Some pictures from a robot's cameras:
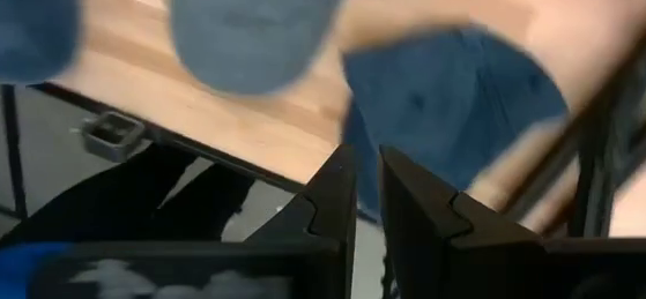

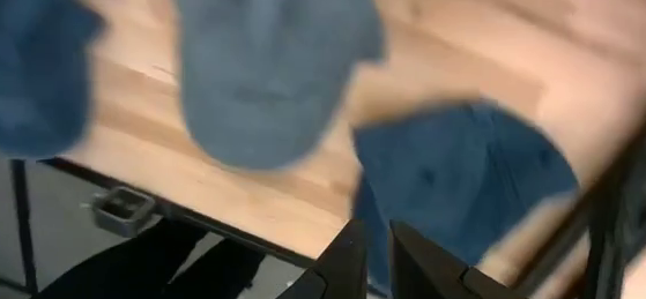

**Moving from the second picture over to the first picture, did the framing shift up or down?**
down

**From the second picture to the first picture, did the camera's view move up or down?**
down

